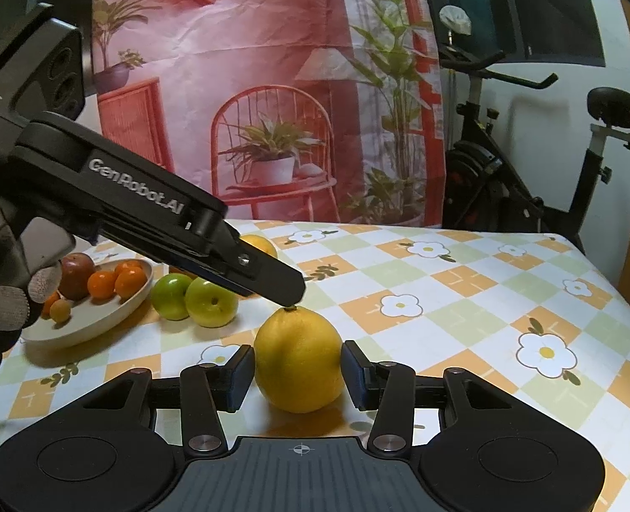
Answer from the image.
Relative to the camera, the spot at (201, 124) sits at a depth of 85.9cm.
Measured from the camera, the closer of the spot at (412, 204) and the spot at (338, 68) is the spot at (338, 68).
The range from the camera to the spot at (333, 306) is 28.7cm.
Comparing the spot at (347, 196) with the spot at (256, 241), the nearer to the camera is the spot at (256, 241).
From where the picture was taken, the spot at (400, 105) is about 106.1cm away.
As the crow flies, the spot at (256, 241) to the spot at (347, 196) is 84.5cm.
